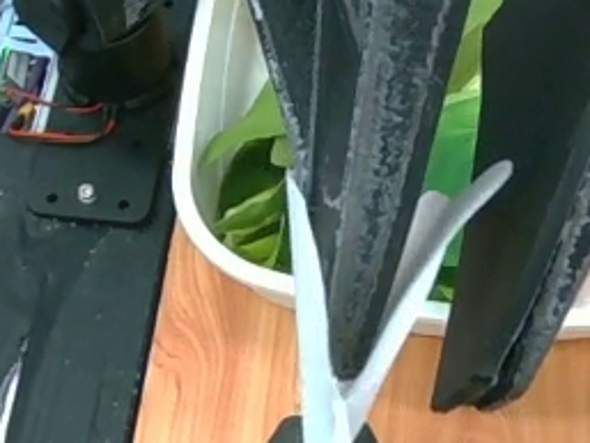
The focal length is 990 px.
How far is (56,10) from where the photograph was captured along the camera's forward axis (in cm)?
48.6

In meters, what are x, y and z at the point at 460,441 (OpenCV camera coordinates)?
(0.084, 0.112, 0.489)

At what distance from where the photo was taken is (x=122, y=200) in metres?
0.553

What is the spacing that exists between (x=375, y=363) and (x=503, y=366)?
0.017 metres

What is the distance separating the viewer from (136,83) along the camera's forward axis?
56.1 centimetres

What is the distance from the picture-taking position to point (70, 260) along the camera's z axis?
0.541 metres

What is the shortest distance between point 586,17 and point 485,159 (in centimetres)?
2.6

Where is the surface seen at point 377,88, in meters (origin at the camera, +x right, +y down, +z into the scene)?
(0.008, -0.013, 0.100)

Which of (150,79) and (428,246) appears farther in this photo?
(150,79)

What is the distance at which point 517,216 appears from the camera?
0.114 metres

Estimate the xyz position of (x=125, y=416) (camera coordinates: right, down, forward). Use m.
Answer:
(-0.087, 0.100, 0.501)

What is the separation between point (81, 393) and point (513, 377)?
1.377ft

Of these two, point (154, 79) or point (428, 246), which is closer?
point (428, 246)

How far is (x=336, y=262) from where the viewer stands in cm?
10.7

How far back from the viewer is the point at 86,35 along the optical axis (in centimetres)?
49.5

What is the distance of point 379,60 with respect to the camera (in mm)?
99

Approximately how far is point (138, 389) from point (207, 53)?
17.6 cm

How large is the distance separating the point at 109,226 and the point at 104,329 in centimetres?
6.1

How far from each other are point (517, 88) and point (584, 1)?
16 mm

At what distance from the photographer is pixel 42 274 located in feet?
1.762
